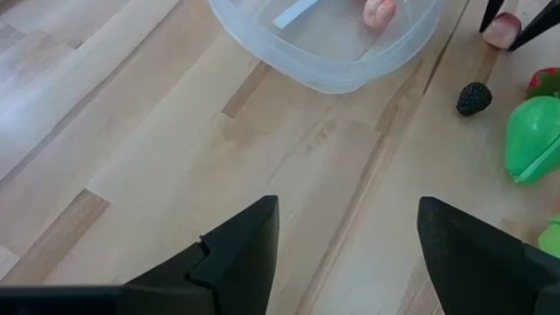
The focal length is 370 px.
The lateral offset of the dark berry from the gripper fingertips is 10.9 cm right.
